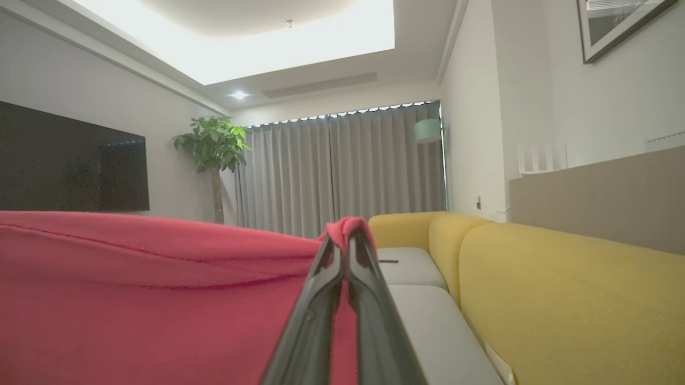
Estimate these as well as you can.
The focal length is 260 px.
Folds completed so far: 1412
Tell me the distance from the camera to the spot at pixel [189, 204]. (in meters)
around 3.11 meters
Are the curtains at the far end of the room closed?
Yes, the curtains are drawn closed.
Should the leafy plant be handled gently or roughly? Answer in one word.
Gently
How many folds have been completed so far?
1412 folds
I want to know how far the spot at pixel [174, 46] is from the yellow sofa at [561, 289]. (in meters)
around 3.40 meters
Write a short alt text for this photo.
A gripper holds up a piece of red fabric in a living room with a yellow sofa, a leafy plant and a wall-mounted screen.
